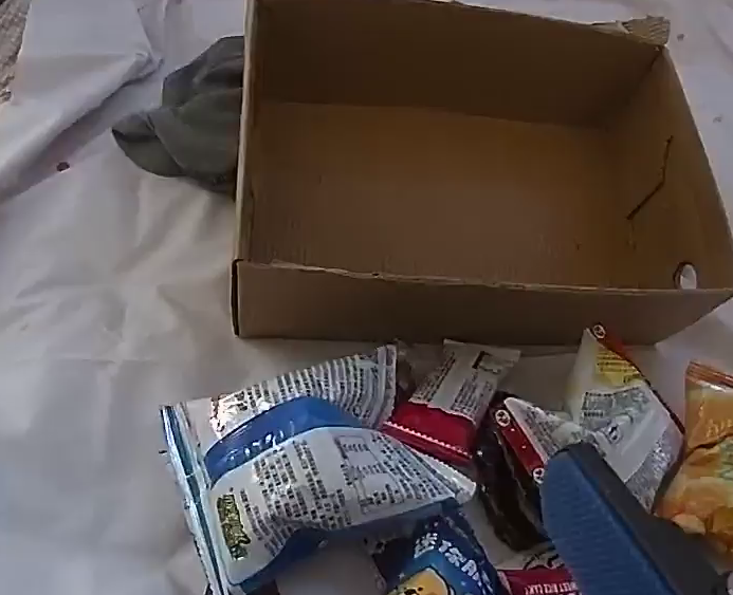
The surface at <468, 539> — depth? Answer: 250 mm
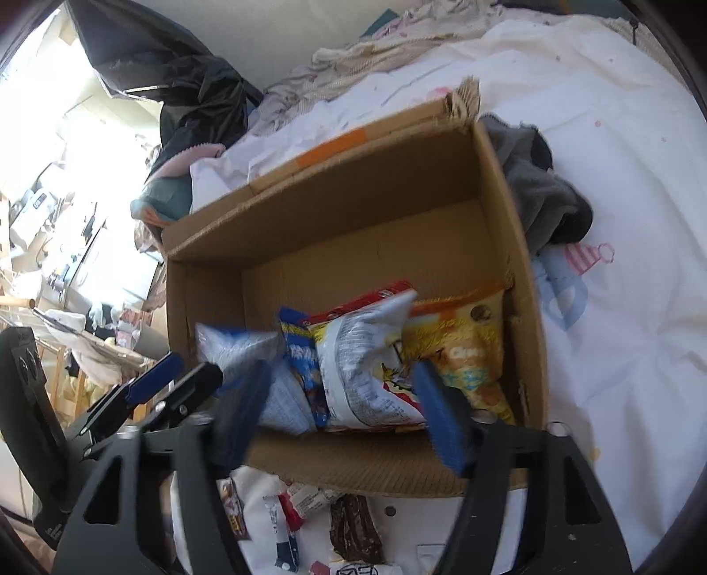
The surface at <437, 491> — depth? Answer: 104 mm
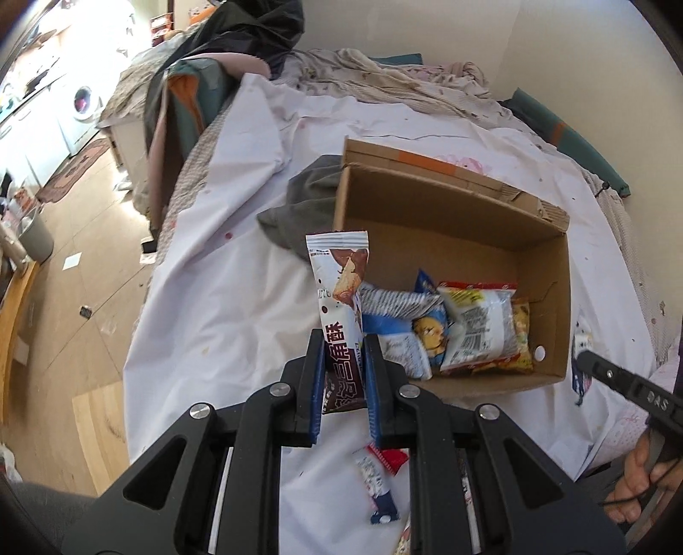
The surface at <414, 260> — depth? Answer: 307 mm
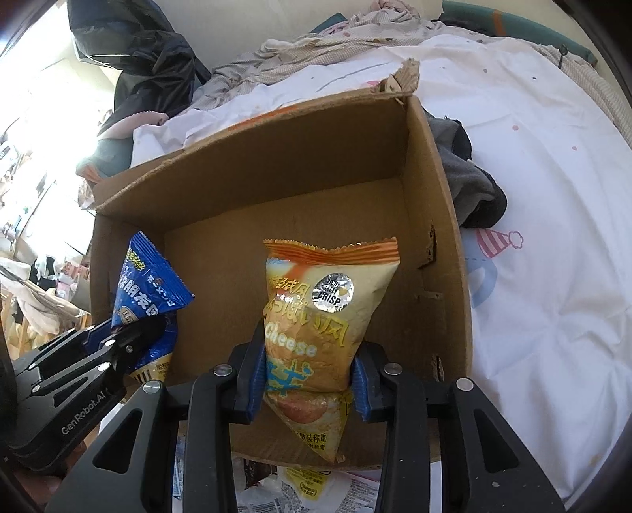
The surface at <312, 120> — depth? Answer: 115 mm
